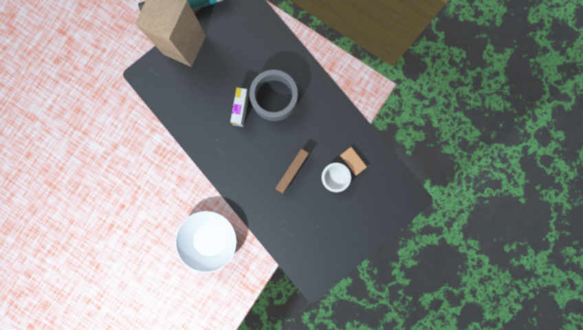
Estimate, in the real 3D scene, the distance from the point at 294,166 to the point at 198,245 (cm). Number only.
26

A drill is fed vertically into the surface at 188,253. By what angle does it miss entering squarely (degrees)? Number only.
56

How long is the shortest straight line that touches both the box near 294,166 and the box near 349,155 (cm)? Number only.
7

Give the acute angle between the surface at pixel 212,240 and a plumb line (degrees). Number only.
90

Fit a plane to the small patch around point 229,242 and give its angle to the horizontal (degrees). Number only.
55

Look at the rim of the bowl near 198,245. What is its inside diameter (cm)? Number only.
12

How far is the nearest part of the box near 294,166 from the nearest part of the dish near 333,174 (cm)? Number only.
4

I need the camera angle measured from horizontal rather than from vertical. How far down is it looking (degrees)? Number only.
87

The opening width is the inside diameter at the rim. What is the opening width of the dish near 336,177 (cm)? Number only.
5

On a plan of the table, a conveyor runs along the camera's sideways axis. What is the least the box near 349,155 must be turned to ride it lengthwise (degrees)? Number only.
52

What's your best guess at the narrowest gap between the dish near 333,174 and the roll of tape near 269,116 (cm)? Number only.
13

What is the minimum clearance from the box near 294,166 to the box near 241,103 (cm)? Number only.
13

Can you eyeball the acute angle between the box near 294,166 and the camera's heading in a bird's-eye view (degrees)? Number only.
29

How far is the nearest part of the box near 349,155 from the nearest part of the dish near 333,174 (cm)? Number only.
1

